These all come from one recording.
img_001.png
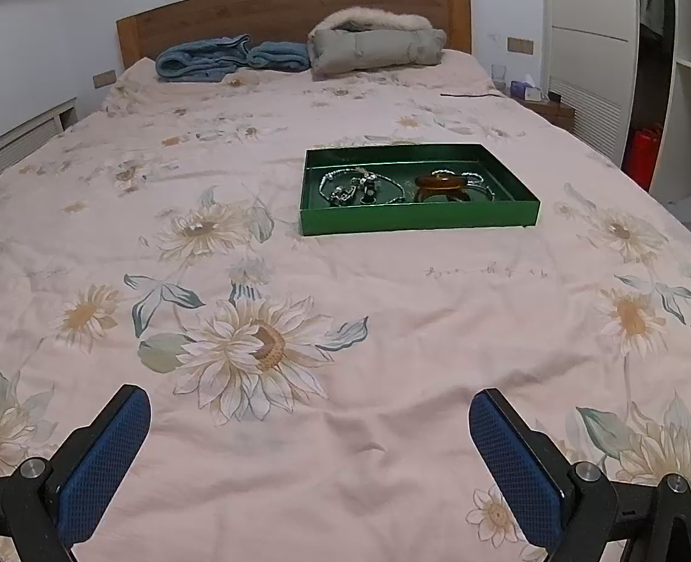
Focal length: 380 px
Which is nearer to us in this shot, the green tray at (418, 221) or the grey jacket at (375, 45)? The green tray
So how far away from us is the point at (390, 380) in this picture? 10.8 in
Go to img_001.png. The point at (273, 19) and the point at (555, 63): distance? 59.9 in
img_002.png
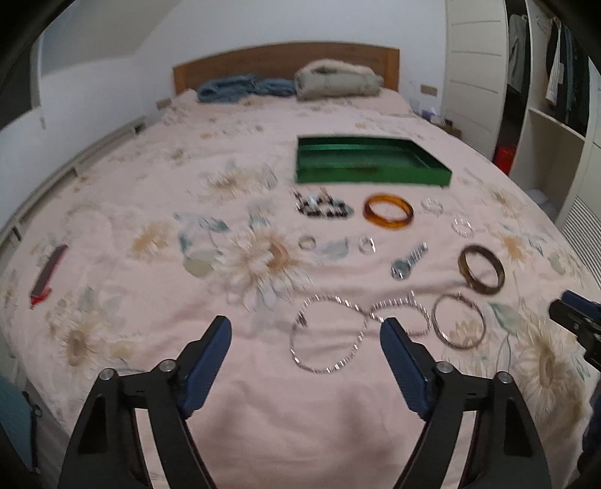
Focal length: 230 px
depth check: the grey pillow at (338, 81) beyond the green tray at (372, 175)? Yep
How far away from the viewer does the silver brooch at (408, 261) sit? 9.9 in
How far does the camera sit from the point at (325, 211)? 12.7 in
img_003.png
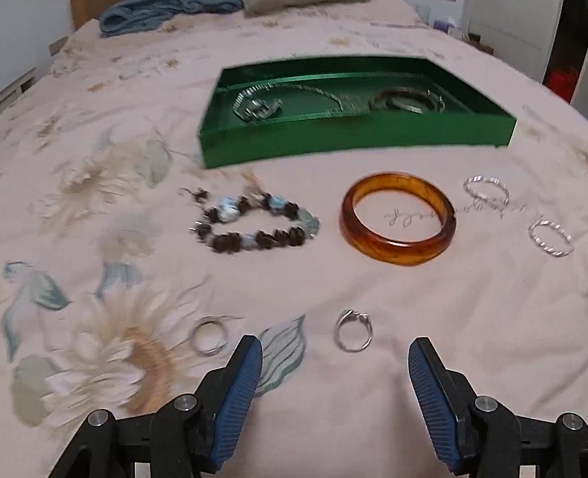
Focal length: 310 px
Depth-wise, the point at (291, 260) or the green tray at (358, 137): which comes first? The point at (291, 260)
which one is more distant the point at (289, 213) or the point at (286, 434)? The point at (289, 213)
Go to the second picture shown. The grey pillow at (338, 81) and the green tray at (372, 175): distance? 45.5 in
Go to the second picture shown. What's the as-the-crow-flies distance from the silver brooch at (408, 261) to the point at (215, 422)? 10.0 in
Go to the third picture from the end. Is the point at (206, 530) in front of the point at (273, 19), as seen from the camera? Yep
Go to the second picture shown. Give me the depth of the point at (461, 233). 11.2 in
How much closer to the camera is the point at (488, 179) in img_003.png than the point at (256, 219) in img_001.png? 9.6 in
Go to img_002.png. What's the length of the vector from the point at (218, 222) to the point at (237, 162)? 9.3 in
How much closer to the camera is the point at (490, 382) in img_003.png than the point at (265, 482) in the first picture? 3.8 in
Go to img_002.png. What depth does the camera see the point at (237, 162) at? 18.8 in
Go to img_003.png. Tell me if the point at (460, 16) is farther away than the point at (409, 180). Yep
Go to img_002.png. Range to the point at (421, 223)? 11.9 in
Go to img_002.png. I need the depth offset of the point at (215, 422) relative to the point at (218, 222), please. -6.8 in
